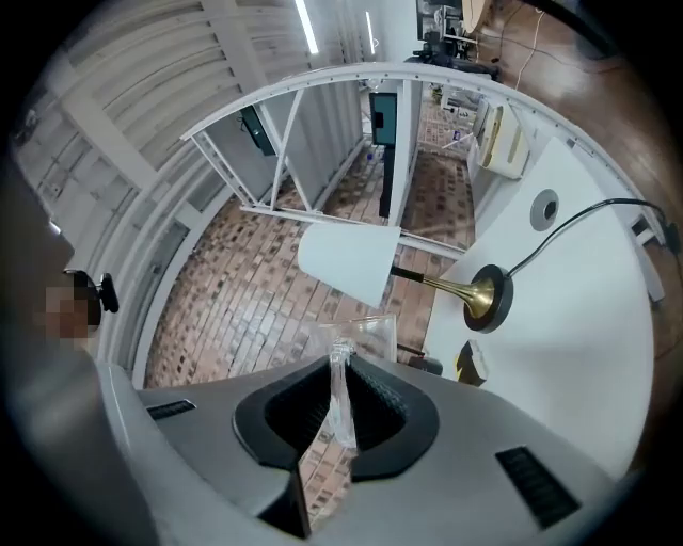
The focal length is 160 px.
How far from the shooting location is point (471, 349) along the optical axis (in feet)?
0.844

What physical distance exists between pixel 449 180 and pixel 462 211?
1.042ft

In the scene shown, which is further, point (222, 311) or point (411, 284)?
point (222, 311)

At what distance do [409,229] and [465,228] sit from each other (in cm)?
35.2

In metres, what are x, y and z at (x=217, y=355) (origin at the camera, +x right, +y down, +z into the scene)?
(-0.715, 0.466, 0.734)

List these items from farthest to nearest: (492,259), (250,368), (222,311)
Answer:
(222,311) > (250,368) > (492,259)

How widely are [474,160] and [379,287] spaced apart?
4.402ft

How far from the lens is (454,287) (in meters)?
0.294

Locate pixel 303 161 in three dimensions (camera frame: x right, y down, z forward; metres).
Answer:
(-0.192, -0.569, 0.703)

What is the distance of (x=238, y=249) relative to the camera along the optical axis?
1002 mm

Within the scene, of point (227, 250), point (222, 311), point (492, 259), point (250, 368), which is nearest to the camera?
point (492, 259)

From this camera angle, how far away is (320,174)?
2.887 ft

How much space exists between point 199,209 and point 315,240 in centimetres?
199.6

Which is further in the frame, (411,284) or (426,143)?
(426,143)

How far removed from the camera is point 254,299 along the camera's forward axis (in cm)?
83.1

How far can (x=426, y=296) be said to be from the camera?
688mm

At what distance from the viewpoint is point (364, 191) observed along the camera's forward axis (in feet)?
3.321

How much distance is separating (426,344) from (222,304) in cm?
111.3

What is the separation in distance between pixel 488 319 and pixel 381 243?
25.3 centimetres

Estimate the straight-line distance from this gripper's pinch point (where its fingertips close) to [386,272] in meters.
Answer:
0.177

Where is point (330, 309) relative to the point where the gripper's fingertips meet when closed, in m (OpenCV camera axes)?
(-0.047, 0.111, 0.634)

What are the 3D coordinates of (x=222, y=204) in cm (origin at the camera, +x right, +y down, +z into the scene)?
(-115.6, -68.4, 128.5)

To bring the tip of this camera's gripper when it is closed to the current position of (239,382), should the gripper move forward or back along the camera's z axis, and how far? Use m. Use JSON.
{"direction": "back", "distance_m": 0.046}

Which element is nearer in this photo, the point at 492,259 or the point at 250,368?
the point at 492,259

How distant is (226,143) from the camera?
658mm

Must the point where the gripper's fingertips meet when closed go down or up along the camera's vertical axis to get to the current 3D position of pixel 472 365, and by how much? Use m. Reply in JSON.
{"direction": "down", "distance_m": 0.118}

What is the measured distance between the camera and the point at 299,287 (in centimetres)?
81.1
